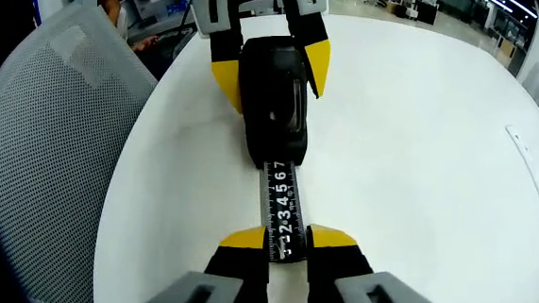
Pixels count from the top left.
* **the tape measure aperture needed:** 2.4 cm
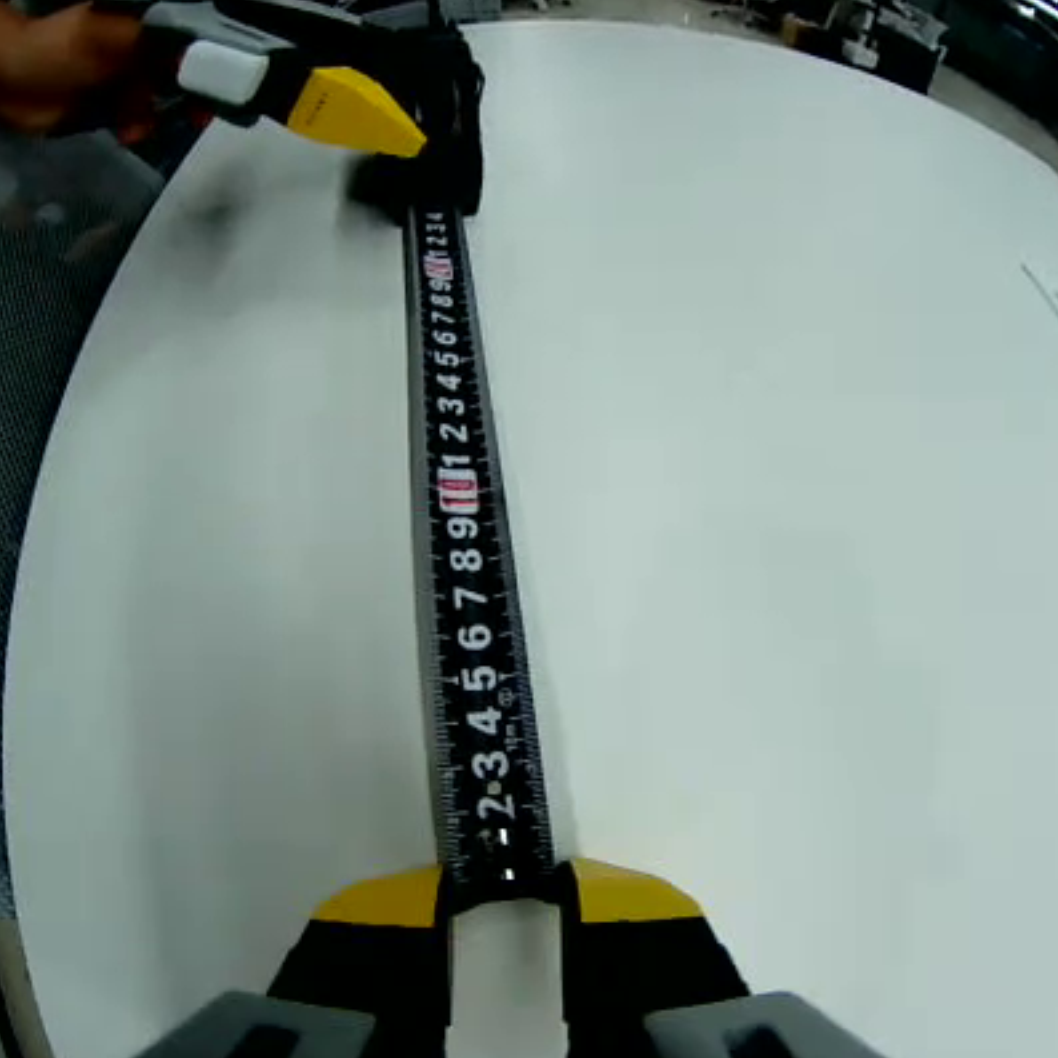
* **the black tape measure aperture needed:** 2.4 cm
